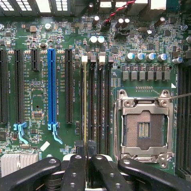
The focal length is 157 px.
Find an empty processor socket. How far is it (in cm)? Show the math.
Pixel: (144, 129)
Edges: (121, 127), (172, 129)
Span in pixels = √((172 - 121)² + (129 - 127)²) = 51 px
True span ≈ 6.7 cm
Distance from the camera = focal length × true span / span in pixels = 157 × 6.7 / 51 = 20.6 cm
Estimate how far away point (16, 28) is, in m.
0.194
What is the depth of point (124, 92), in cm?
19.8
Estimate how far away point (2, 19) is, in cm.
19.3
